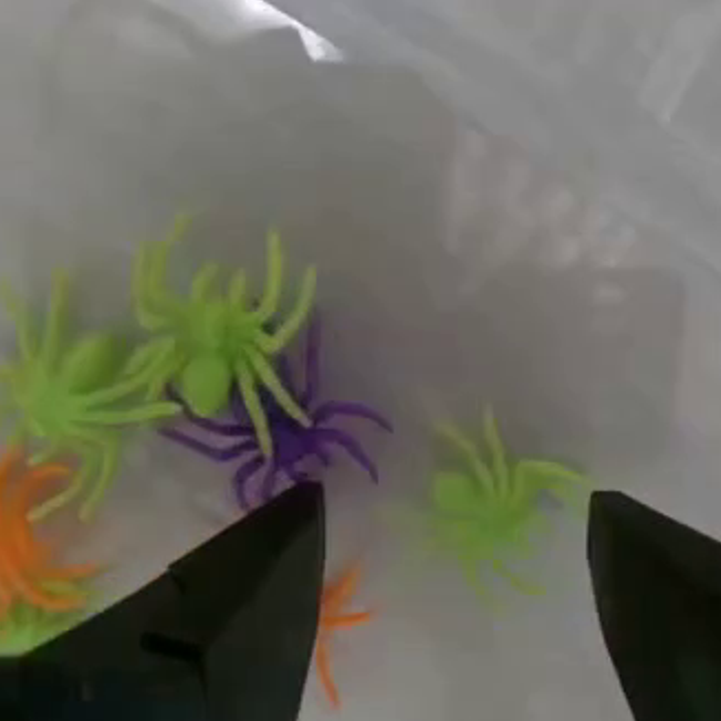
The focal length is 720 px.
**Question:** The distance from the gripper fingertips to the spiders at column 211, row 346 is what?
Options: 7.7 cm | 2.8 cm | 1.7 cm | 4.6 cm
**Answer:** 4.6 cm

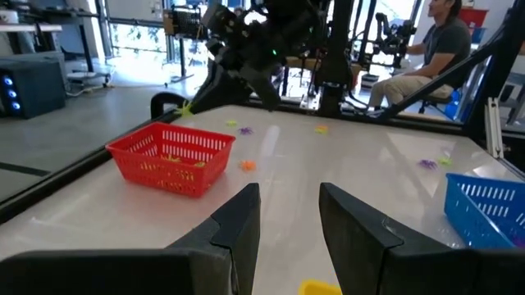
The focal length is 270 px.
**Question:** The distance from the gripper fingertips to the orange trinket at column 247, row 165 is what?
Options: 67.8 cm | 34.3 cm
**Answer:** 34.3 cm

